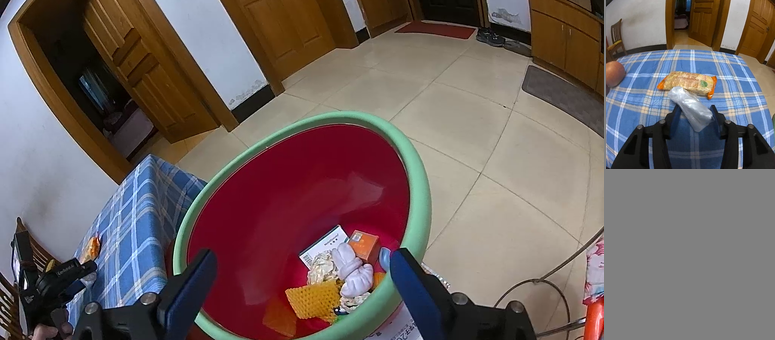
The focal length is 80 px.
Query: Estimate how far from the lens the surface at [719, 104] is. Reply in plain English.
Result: About 0.131 meters.
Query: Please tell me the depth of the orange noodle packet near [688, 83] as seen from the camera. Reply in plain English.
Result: Approximately 0.134 meters.
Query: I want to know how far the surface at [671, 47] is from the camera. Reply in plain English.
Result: Somewhere near 1.363 meters.
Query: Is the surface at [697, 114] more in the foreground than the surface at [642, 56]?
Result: Yes.
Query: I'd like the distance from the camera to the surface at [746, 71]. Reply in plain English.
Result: The surface at [746, 71] sits about 0.193 meters away.
